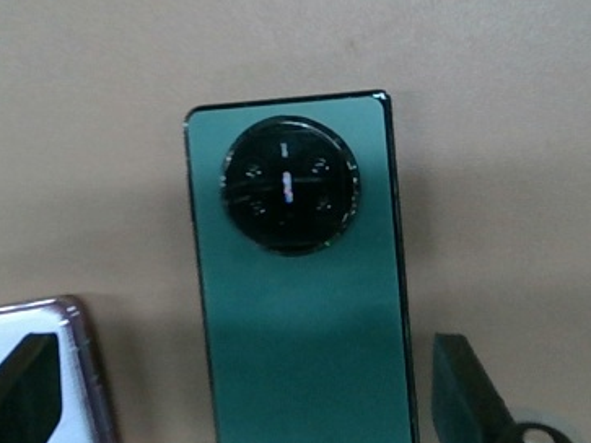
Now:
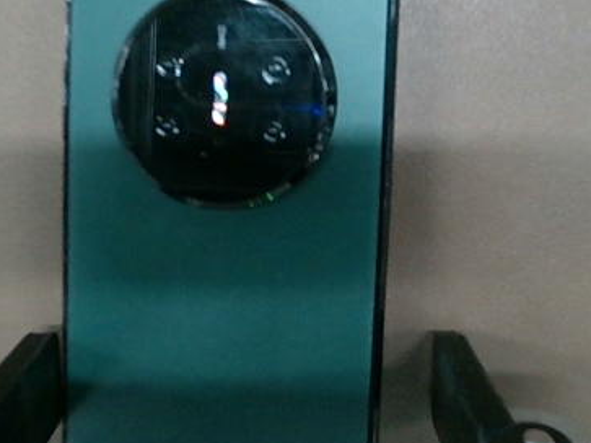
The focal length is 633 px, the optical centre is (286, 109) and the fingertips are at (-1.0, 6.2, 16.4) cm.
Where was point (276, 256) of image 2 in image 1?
[334, 281]
